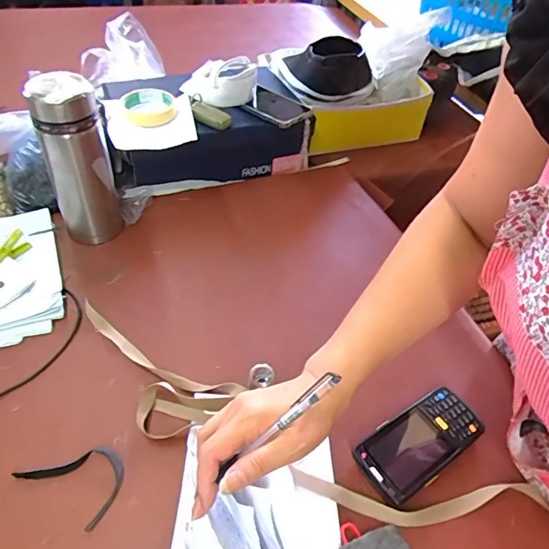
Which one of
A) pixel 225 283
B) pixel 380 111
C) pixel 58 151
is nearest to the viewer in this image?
pixel 58 151

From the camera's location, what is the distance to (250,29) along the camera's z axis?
4.465ft

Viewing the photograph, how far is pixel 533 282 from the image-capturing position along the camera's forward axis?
256 mm

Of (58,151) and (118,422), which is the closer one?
(118,422)

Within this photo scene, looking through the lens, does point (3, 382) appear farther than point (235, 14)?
No

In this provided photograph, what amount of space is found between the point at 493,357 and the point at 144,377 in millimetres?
432

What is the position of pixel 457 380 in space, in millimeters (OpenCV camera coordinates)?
(227, 131, 572)

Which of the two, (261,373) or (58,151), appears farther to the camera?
(58,151)

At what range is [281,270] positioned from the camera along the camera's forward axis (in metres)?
0.690

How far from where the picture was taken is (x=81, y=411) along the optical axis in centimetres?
51.1

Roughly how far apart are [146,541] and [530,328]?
380mm

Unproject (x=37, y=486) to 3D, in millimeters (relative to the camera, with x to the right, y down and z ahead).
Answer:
(-232, 207, 452)

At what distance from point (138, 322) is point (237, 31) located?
3.495 ft

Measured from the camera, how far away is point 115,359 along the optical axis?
0.562 metres

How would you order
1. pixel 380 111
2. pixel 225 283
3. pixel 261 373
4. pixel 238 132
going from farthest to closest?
pixel 380 111, pixel 238 132, pixel 225 283, pixel 261 373

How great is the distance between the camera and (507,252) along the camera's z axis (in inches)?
11.48

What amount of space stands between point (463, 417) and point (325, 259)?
296mm

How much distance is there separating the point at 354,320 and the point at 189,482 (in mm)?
227

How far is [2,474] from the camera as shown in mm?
454

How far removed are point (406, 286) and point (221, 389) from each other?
0.784 ft

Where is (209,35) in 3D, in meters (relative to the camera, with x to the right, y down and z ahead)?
(-0.181, -0.660, 1.279)

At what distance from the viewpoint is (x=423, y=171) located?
916 mm

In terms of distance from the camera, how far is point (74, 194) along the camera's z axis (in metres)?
0.640
